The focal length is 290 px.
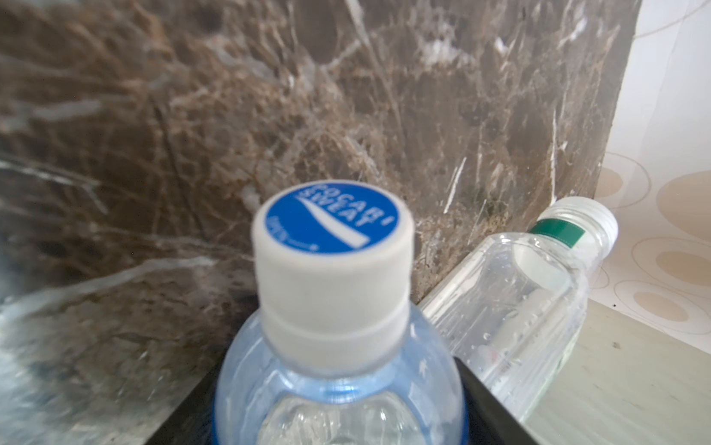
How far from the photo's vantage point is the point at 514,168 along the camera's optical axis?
0.578 ft

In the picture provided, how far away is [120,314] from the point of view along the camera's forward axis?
6.7 centimetres

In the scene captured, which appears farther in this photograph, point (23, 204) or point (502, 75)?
point (502, 75)

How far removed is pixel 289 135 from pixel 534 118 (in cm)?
15.1

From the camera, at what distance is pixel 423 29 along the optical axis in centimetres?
9.0

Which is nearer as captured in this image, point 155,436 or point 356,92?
point 155,436

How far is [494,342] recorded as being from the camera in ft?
0.43

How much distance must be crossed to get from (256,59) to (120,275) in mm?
56

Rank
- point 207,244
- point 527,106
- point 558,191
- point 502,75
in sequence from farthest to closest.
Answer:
point 558,191 → point 527,106 → point 502,75 → point 207,244

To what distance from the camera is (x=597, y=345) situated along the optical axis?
265 mm

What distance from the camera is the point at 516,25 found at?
0.395ft

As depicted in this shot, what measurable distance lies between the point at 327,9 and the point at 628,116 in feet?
1.18

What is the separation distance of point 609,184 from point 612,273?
0.606ft

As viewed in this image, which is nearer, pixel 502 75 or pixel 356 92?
pixel 356 92

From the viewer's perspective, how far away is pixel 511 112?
0.15 meters

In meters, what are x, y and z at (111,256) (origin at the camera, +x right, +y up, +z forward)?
(-0.054, -0.007, 0.061)

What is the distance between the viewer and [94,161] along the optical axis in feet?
0.17

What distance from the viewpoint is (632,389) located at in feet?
0.78

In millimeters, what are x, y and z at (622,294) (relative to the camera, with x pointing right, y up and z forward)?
(427, -106, 499)

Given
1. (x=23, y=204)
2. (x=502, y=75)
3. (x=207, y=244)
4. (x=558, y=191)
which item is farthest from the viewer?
(x=558, y=191)

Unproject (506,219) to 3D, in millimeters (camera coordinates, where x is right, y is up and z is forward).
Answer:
(100, 2, 201)

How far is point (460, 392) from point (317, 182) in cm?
6.5
